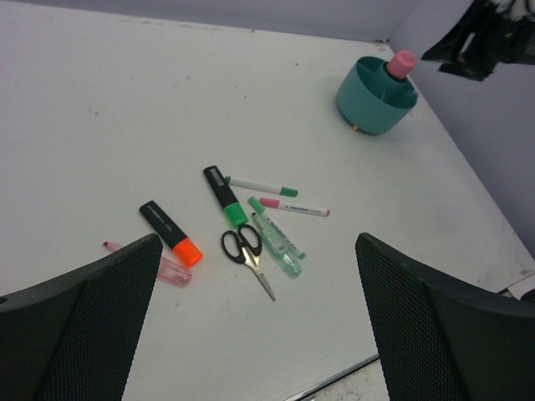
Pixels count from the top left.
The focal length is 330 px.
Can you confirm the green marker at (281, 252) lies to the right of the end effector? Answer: yes
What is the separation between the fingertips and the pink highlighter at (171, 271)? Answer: 28.9 cm
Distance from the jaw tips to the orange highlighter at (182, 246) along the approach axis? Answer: 15.8 cm
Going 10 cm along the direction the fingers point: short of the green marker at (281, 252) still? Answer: yes
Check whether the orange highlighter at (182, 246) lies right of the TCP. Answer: no
